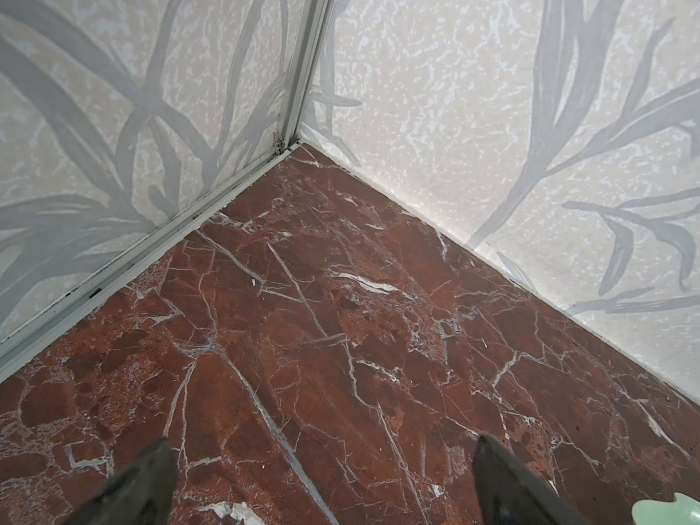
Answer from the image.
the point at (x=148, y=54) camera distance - 286 mm
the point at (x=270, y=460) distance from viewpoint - 280 mm
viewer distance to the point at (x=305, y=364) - 344 mm
